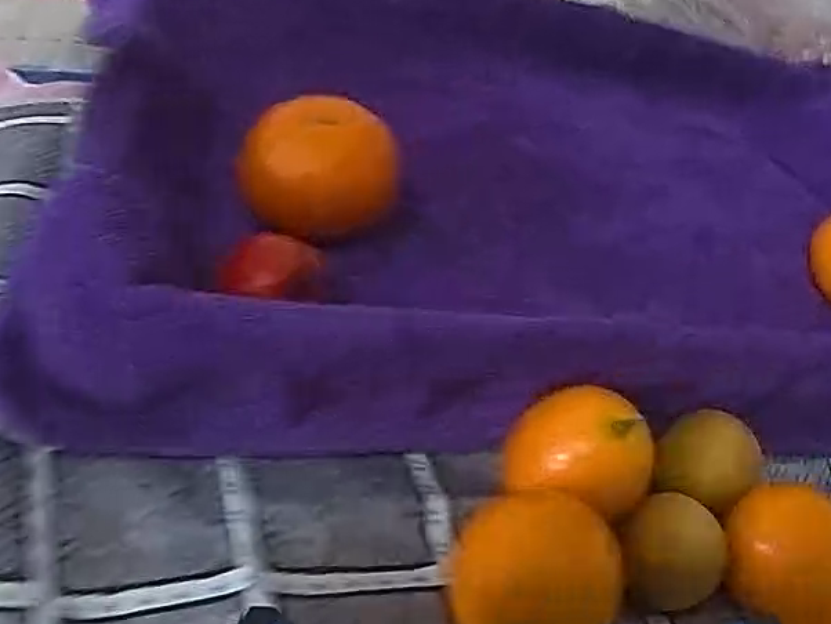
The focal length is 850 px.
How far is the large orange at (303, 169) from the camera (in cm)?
22.0
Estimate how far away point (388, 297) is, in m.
0.214
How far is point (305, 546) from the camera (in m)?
0.161
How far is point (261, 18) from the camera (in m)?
0.269
